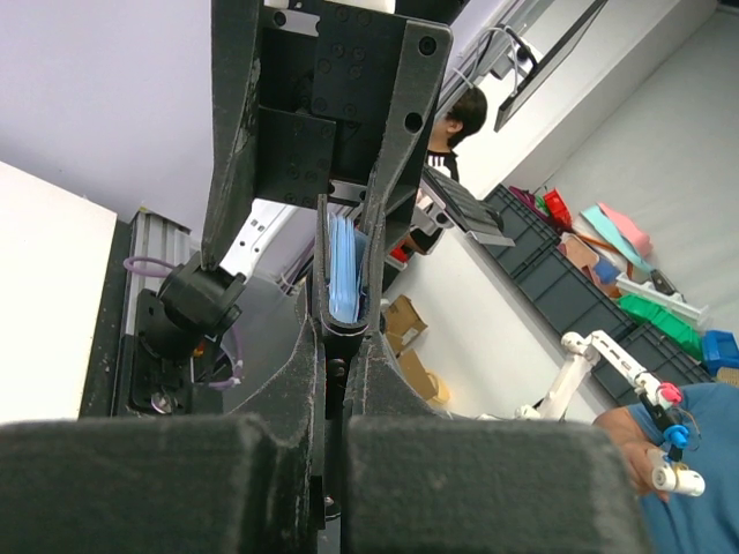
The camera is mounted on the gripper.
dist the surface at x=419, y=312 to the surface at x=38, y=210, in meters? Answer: 2.58 m
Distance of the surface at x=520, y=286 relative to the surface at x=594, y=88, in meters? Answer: 1.29 m
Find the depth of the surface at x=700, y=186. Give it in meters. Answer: 2.39 m
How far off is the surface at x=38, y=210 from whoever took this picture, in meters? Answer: 0.60 m
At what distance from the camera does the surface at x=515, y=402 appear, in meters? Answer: 2.43 m
